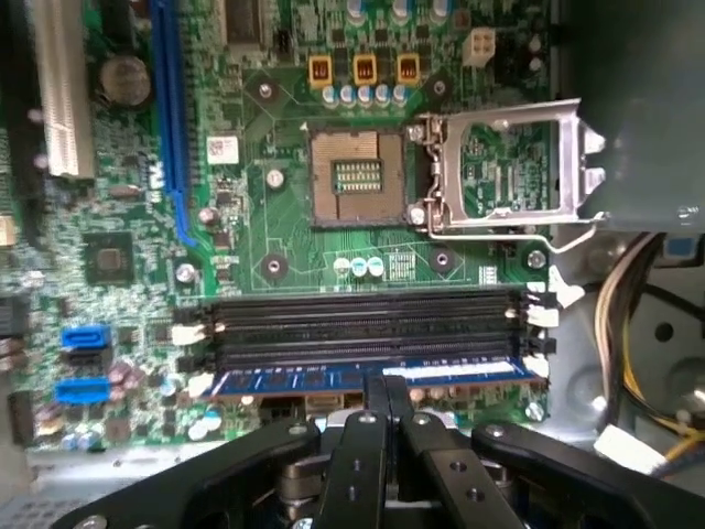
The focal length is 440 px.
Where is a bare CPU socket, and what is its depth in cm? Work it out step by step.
Pixel: (354, 176)
Edges: (355, 130), (358, 225)
Apparent span = √((358 - 355)² + (225 - 130)²) = 95 px
True span ≈ 4.1 cm
Depth = focal length · true span / apparent span = 440 · 4.1 / 95 = 19.0 cm
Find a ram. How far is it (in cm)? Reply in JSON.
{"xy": [288, 381], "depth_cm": 18.4}
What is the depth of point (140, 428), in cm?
19.9
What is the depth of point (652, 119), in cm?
14.4
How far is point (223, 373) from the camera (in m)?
0.189
